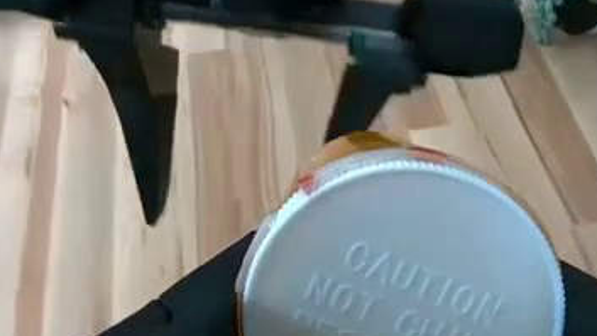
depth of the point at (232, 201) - 40.0 centimeters
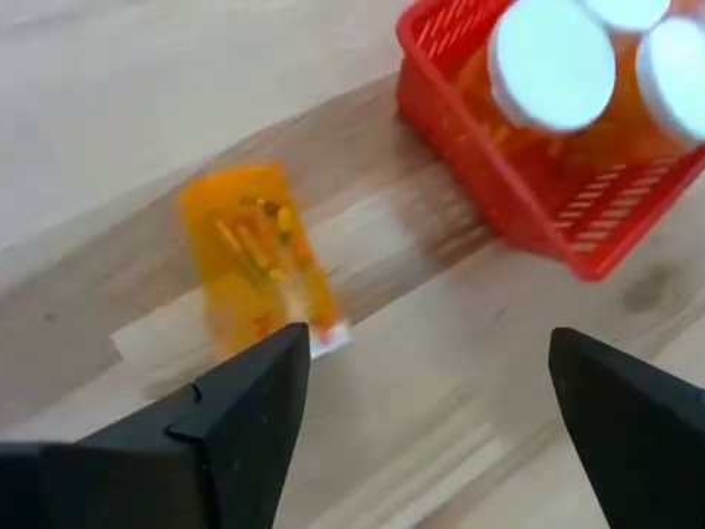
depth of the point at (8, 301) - 17.5 centimeters
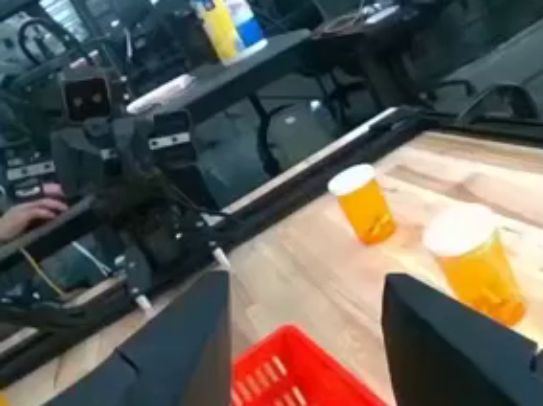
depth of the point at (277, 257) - 68.0 centimeters
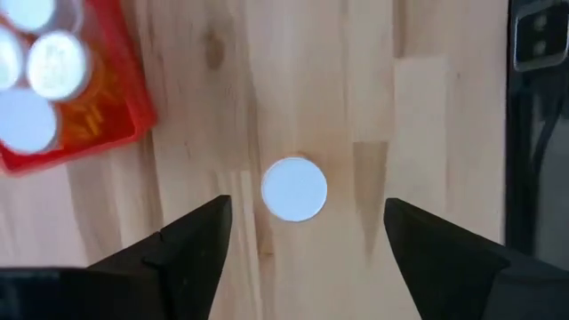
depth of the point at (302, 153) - 26.2 centimeters
